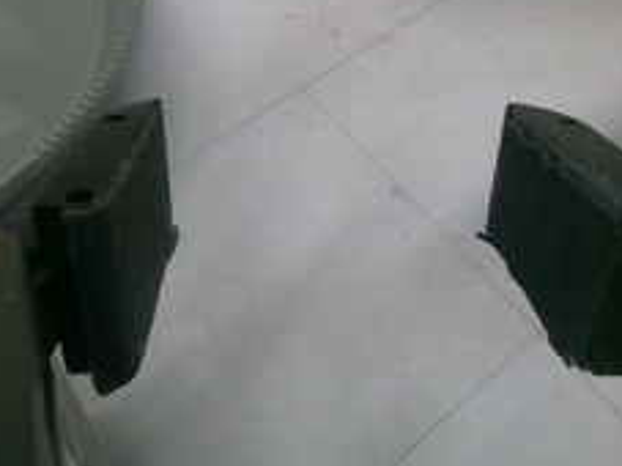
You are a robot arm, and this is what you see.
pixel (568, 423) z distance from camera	137 millimeters.
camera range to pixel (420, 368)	141 millimeters.
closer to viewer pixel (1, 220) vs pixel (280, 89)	Pixel (1, 220).
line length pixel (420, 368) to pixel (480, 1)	119 millimeters.
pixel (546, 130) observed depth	96 millimeters.
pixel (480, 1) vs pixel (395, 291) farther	Pixel (480, 1).
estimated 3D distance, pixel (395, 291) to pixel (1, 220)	99 millimeters.
